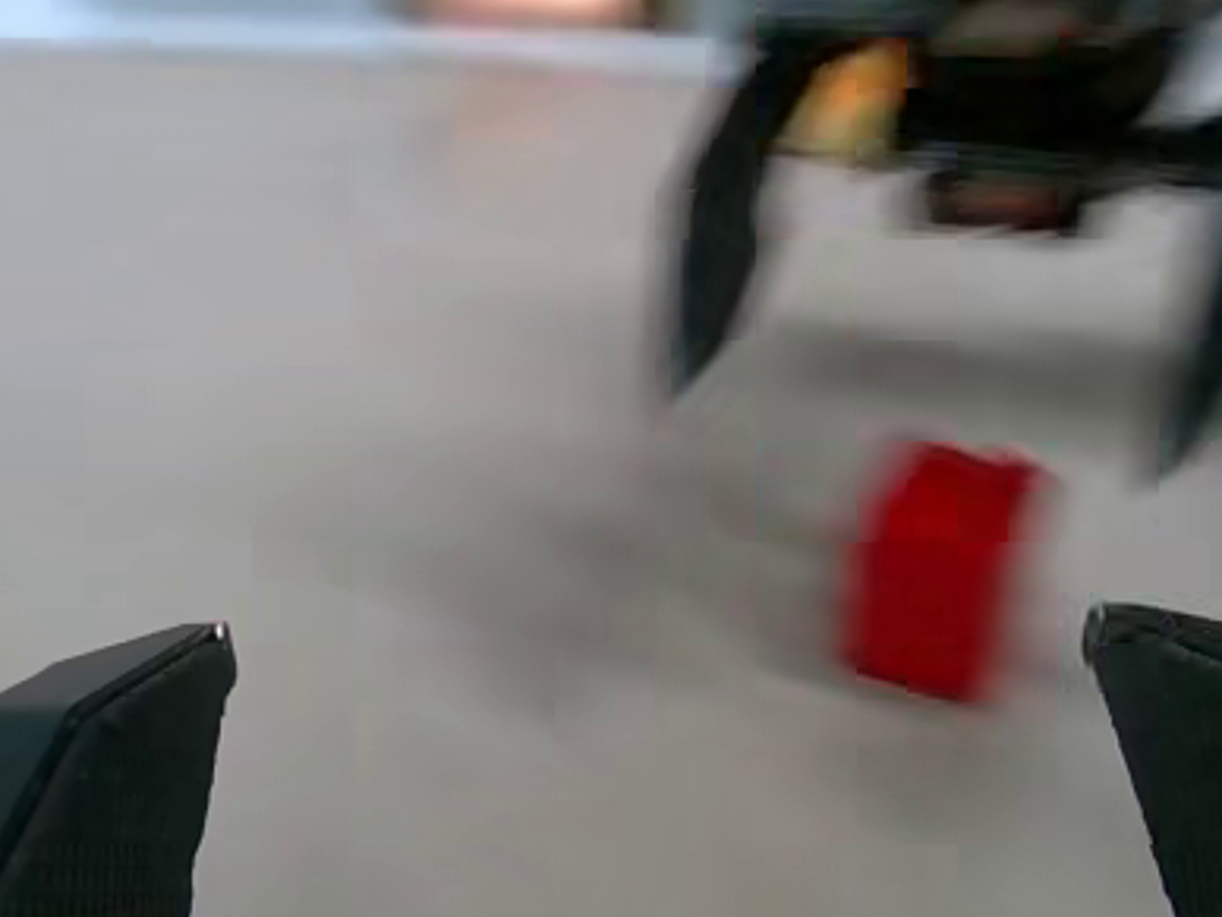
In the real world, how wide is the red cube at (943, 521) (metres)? 0.027 m
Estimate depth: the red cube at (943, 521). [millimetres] 221 mm
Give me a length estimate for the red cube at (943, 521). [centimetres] 4.5 cm
